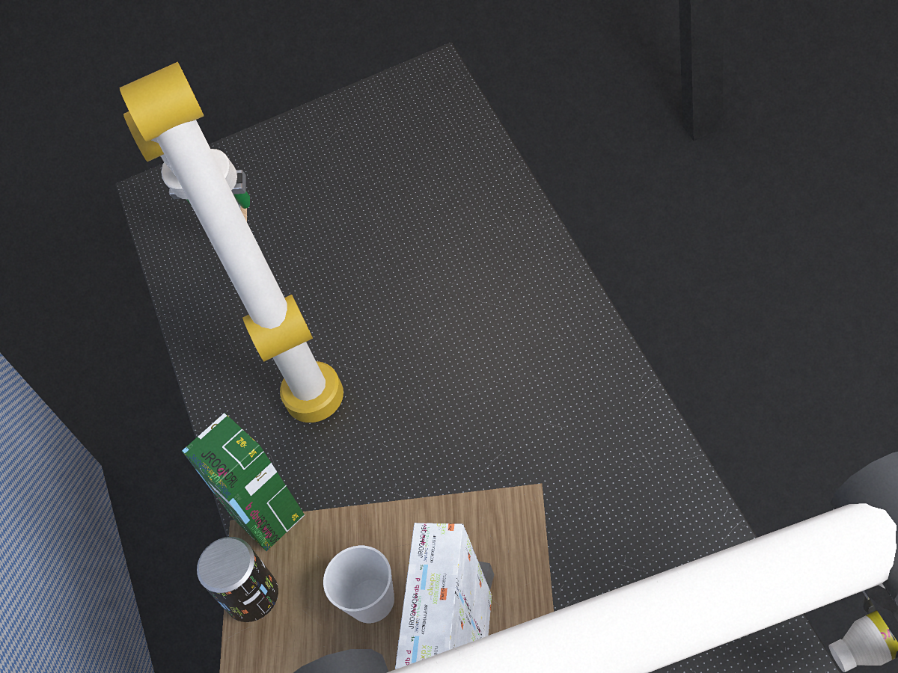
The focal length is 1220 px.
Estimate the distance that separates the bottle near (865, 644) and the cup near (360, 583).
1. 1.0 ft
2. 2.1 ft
2
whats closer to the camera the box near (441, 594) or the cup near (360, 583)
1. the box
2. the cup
1
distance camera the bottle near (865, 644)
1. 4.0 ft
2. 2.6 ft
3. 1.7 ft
1
